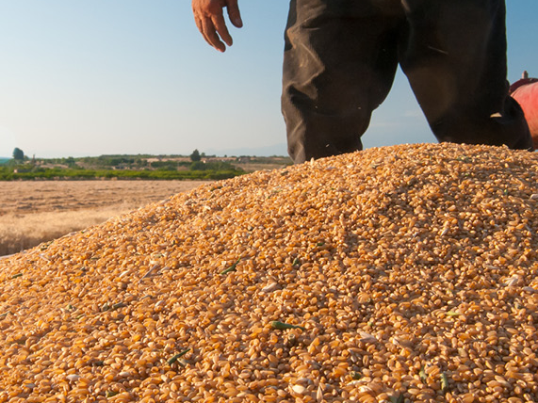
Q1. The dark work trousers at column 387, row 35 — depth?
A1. 117.7 centimeters

